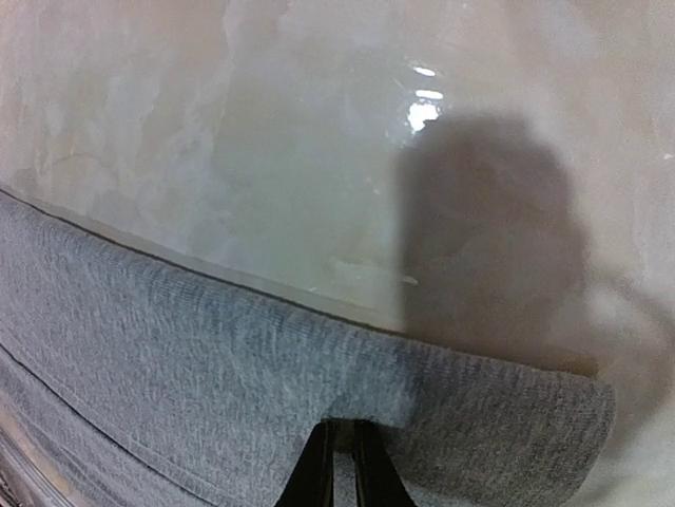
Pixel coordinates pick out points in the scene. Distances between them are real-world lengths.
- Find the distance between point (x=424, y=458) and point (x=636, y=279).
- 7cm
- Compared with point (x=209, y=314), is point (x=531, y=143) closer to the camera? Return a boolean.
- True
- Camera distance of point (x=424, y=458)?
- 9cm
- Does the camera see point (x=276, y=59) from a shorter distance than point (x=126, y=284)? Return a boolean.
- True
- What's the distance between point (x=209, y=314) and point (x=531, y=143)?
- 9cm
- Using depth, how far is point (x=272, y=35) from point (x=126, y=284)?
- 9cm
- distance from camera to point (x=272, y=35)?
- 8cm
